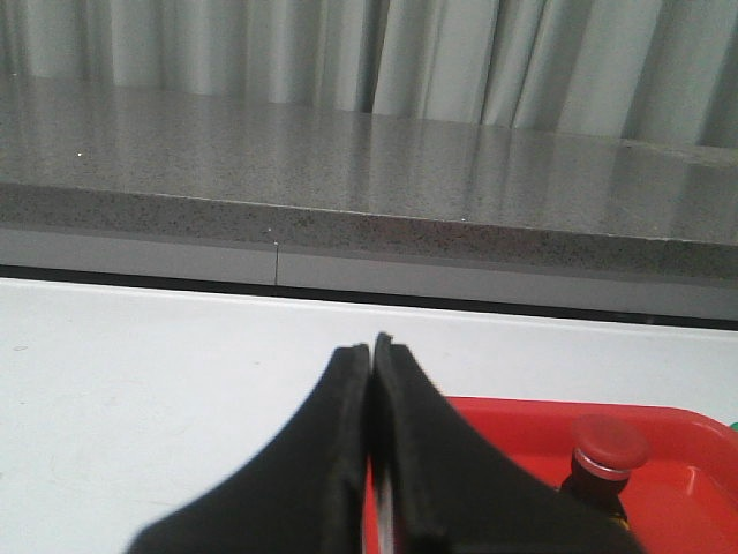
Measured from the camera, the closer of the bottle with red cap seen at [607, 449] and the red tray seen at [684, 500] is the bottle with red cap.
